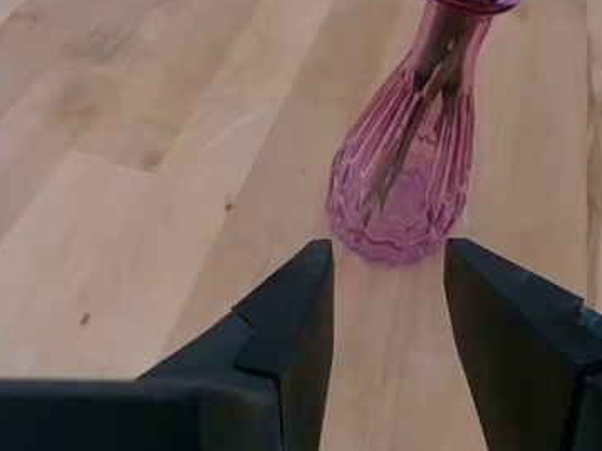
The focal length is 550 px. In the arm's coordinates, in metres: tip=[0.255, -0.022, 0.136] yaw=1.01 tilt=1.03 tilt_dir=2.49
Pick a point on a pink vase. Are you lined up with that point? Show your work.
Pink vase: pixel (401, 163)
Spot straight below the gripper: (304, 444)
Offset right in the picture ≈ 0.030 m
Offset up in the picture ≈ 0.098 m
Picture right, in the arm's axes = (cos(yaw), sin(yaw)) = (cos(1.01), sin(1.01)) = (0.532, 0.847)
Picture up, in the arm's axes = (-sin(yaw), cos(yaw)) = (-0.847, 0.532)
Move = offset right × picture right + offset up × picture up = 0.030 × (0.532, 0.847) + 0.098 × (-0.847, 0.532) = (-0.067, 0.078) m
Target = tip + move = (0.255, -0.022) + (-0.067, 0.078) = (0.188, 0.056) m
Distance to move = √((-0.067)² + 0.078²) = 0.103 m
Lined up (within 0.02 m)? 0.103 ≥ 0.02, so no
